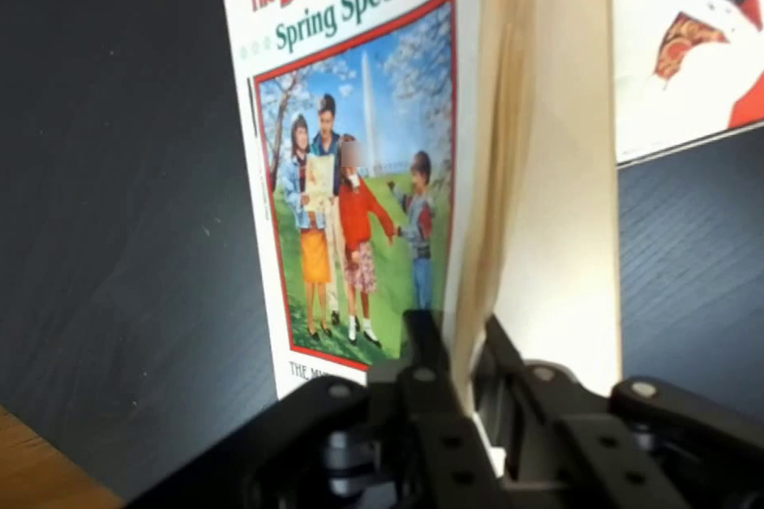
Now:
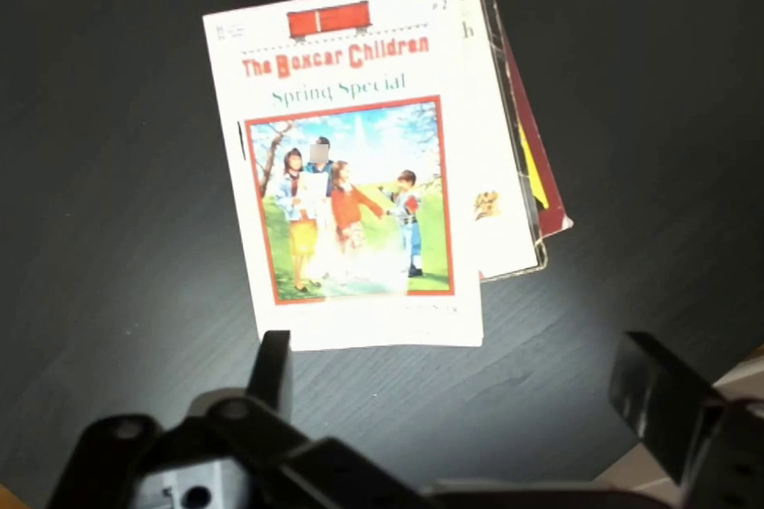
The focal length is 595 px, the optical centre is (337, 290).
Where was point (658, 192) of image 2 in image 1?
out of view
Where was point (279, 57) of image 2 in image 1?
out of view
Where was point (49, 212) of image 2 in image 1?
[81, 52]
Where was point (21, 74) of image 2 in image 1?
out of view
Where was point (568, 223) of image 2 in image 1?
out of view
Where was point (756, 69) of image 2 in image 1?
out of view
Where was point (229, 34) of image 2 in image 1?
out of view
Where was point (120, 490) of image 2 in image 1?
on the gripper
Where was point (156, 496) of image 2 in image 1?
on the gripper
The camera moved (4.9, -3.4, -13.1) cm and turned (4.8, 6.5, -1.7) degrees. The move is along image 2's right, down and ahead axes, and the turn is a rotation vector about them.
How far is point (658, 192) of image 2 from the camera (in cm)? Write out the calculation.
In image 1: out of view, so can't triangulate
Depth ≈ 37.3 cm
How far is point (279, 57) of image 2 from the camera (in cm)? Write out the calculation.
In image 1: out of view, so can't triangulate
Depth ≈ 35.4 cm
